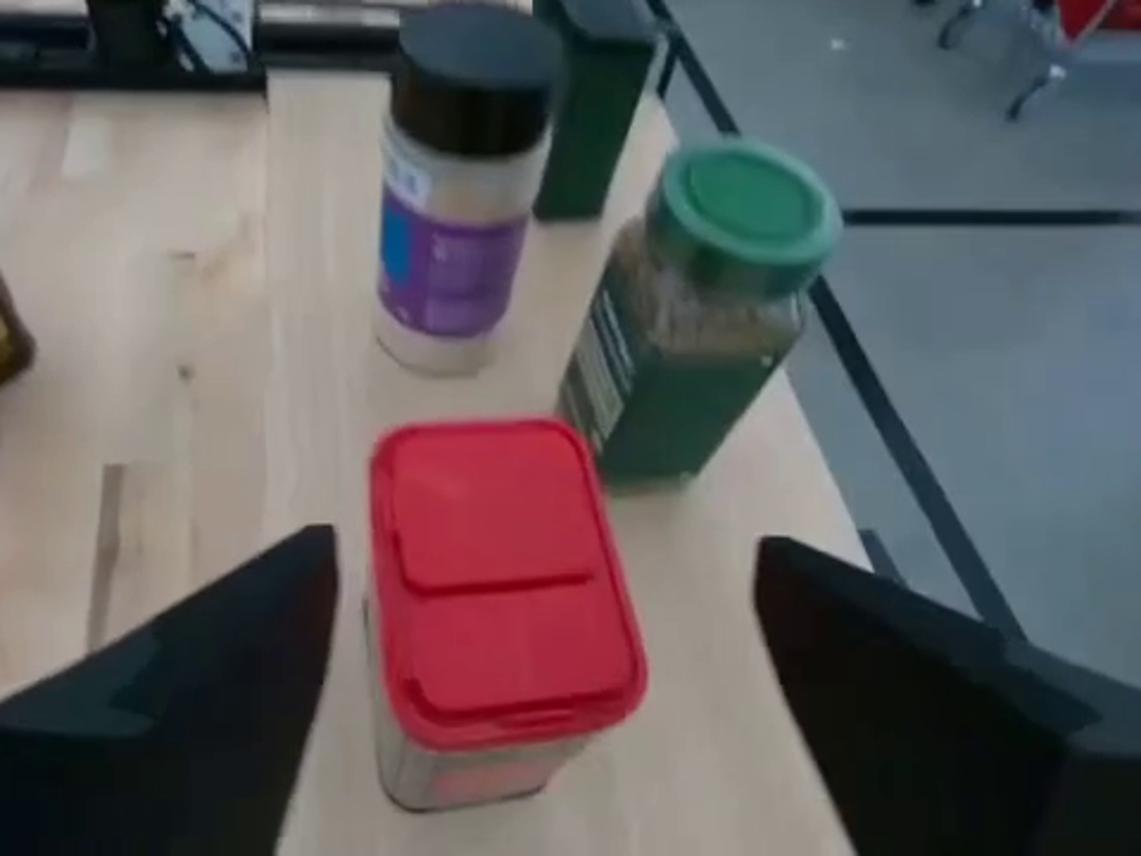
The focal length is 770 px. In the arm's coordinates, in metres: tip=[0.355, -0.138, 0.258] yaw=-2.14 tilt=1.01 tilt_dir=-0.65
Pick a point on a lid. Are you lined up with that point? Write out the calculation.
Lid: at (483, 55)
Where the gripper would land if lowered straight down: (512, 656)
Offset right in the picture ≈ -0.009 m
Offset up in the picture ≈ 0.140 m
Picture right, in the arm's axes = (cos(yaw), sin(yaw)) = (cos(-2.14), sin(-2.14)) = (-0.539, -0.842)
Picture up, in the arm's axes = (-sin(yaw), cos(yaw)) = (0.842, -0.539)
Move = offset right × picture right + offset up × picture up = -0.009 × (-0.539, -0.842) + 0.140 × (0.842, -0.539) = (0.123, -0.068) m
Goal = tip + move = (0.355, -0.138) + (0.123, -0.068) = (0.478, -0.206) m
Length of the move = √(0.123² + (-0.068)²) = 0.141 m
Lined up (within 0.02 m)? 0.141 ≥ 0.02, so no
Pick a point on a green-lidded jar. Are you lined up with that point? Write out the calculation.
Green-lidded jar: at (695, 317)
Where the gripper would land if lowered straight down: (512, 656)
Offset right in the picture ≈ 0.046 m
Offset up in the picture ≈ 0.084 m
Picture right, in the arm's axes = (cos(yaw), sin(yaw)) = (cos(-2.14), sin(-2.14)) = (-0.539, -0.842)
Picture up, in the arm's axes = (-sin(yaw), cos(yaw)) = (0.842, -0.539)
Move = offset right × picture right + offset up × picture up = 0.046 × (-0.539, -0.842) + 0.084 × (0.842, -0.539) = (0.046, -0.084) m
Goal = tip + move = (0.355, -0.138) + (0.046, -0.084) = (0.401, -0.222) m
Length of the move = √(0.046² + (-0.084)²) = 0.096 m
Lined up (within 0.02 m)? 0.096 ≥ 0.02, so no
